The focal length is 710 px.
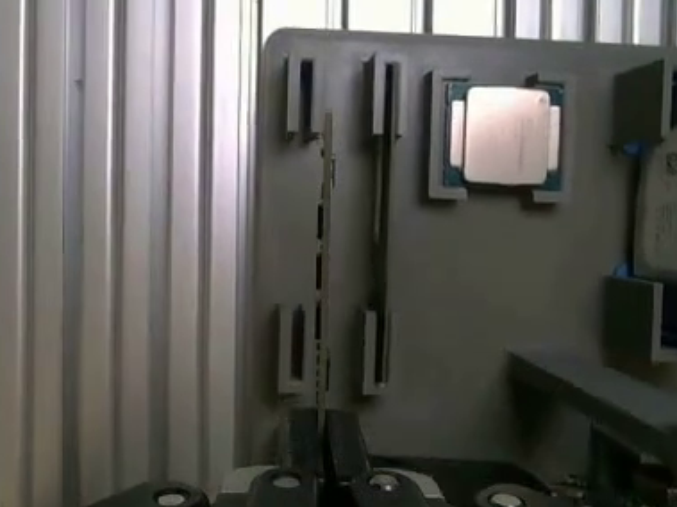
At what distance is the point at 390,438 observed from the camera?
0.324 m

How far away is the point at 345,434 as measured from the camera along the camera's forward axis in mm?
139

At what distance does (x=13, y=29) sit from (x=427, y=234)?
0.691 ft

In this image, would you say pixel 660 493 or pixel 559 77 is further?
pixel 559 77

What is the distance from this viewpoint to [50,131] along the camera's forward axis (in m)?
0.307

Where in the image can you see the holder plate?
(474, 315)

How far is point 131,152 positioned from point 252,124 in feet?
0.188

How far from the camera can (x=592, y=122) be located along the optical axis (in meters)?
0.336

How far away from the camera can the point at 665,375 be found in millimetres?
347

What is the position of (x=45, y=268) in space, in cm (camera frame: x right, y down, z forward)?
(-13.3, 0.7, 30.8)

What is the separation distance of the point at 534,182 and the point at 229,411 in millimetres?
171

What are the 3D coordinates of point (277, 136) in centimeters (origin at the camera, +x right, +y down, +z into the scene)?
(-2.8, -5.3, 31.6)

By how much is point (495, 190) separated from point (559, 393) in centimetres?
9.5

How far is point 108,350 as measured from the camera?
31.3cm

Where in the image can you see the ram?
(325, 243)

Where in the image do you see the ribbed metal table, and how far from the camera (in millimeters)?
(99, 243), 312 millimeters

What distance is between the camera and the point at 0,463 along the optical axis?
12.07 inches

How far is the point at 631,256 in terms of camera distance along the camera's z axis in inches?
13.40

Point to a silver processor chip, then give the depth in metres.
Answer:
(501, 136), 0.314 metres
